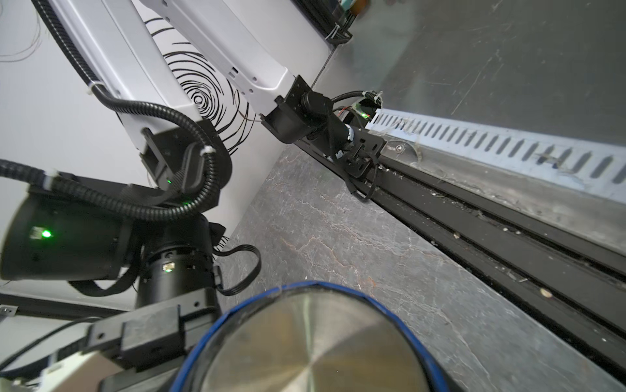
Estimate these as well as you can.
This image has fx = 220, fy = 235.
> How far from the surface at x=510, y=70 is the surface at x=463, y=276?
About 22.1 cm
> Can you estimate how far the surface at x=442, y=35 is from the surface at x=493, y=167?
About 24.5 cm
> Which of these is closer to the viewer: the surface at x=395, y=284 or the surface at x=143, y=128?
The surface at x=143, y=128
> Which one is more in the foreground, the surface at x=442, y=35 or the surface at x=463, y=276?
The surface at x=463, y=276
